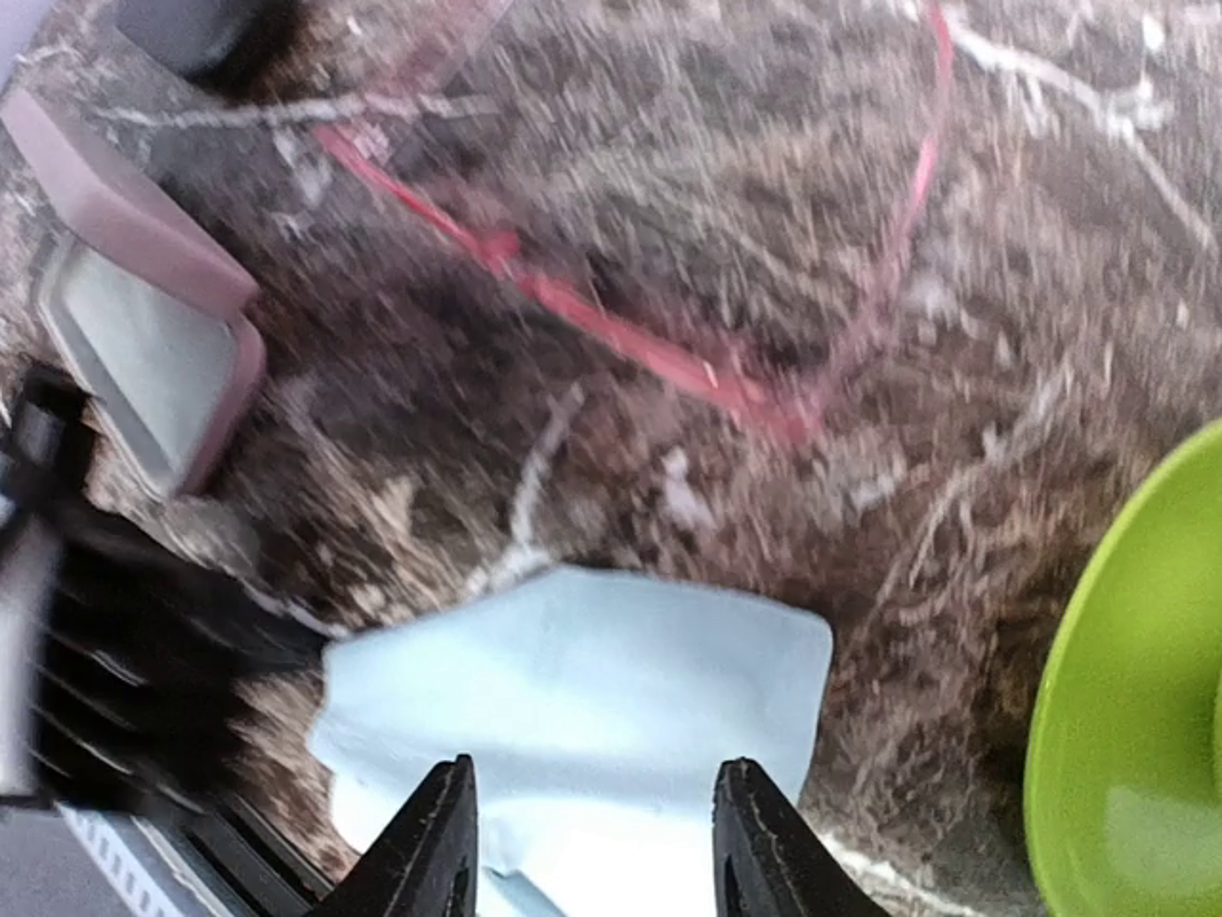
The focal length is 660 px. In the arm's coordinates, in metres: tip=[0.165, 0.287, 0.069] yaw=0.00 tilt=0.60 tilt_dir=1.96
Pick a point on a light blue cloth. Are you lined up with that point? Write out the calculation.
Light blue cloth: at (596, 692)
Where the gripper would land, going straight down: (658, 698)
Offset right in the image: about -0.016 m
Offset up in the image: about 0.001 m
Image right, in the arm's axes = (cos(yaw), sin(yaw)) = (cos(0.00), sin(0.00)) = (1.000, 0.000)
Image up, in the arm's axes = (-sin(yaw), cos(yaw)) = (0.000, 1.000)
Move = offset right * image right + offset up * image up = -0.016 * (1.000, 0.000) + 0.001 * (0.000, 1.000) = (-0.016, 0.001) m
Target = tip + move = (0.165, 0.287) + (-0.016, 0.001) = (0.149, 0.288) m
Length of the move = sqrt((-0.016)^2 + 0.001^2) = 0.016 m
Lined up (within 0.02 m)? 0.016 < 0.02, so yes
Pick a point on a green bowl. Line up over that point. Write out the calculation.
Green bowl: at (1121, 801)
Where the gripper would land, going straight down: (658, 698)
Offset right in the image: about 0.123 m
Offset up in the image: about -0.032 m
Image right, in the arm's axes = (cos(yaw), sin(yaw)) = (cos(0.00), sin(0.00)) = (1.000, 0.000)
Image up, in the arm's axes = (-sin(yaw), cos(yaw)) = (0.000, 1.000)
Move = offset right * image right + offset up * image up = 0.123 * (1.000, 0.000) + (-0.032) * (0.000, 1.000) = (0.123, -0.032) m
Target = tip + move = (0.165, 0.287) + (0.123, -0.032) = (0.288, 0.255) m
Length of the move = sqrt(0.123^2 + (-0.032)^2) = 0.127 m
Lined up already (within 0.02 m)? 0.127 >= 0.02, so no
